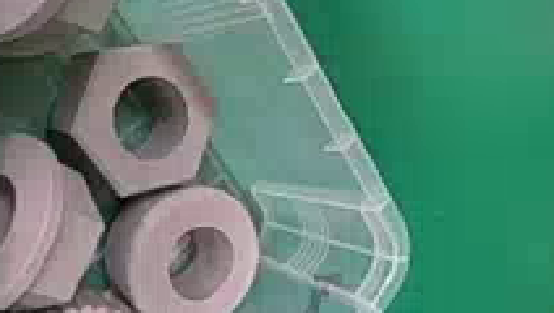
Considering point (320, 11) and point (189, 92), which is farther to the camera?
point (320, 11)

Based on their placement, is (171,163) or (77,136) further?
(171,163)

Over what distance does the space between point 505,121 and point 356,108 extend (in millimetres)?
230

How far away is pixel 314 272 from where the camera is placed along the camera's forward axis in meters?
0.386

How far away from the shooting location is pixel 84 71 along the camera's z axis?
31.7cm

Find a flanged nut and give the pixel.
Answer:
(14, 220)

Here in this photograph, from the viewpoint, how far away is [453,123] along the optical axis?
60.5 cm

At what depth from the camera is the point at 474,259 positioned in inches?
25.54

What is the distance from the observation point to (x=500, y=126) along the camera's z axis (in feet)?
2.153

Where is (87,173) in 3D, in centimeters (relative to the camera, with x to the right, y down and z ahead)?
(-12.5, 1.1, 36.2)

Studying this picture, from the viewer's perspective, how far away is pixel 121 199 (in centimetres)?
37.8

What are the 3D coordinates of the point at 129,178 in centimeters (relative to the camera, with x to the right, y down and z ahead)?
(-8.8, 1.3, 32.7)

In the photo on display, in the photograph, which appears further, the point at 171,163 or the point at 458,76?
the point at 458,76

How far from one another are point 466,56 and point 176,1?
0.385 metres

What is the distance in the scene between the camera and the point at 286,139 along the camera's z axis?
0.345 m

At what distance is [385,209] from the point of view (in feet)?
1.119

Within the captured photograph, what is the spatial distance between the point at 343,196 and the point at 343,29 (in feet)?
0.682

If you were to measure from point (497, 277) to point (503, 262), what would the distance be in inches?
0.78
